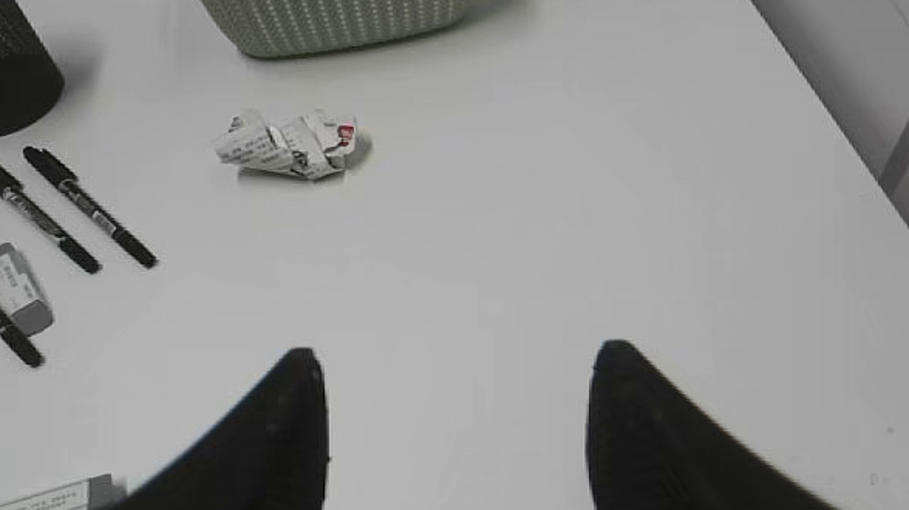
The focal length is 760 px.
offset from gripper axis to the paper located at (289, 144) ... Left by 9.1 centimeters, down by 5.3 centimeters
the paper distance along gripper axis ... 32.1 centimeters
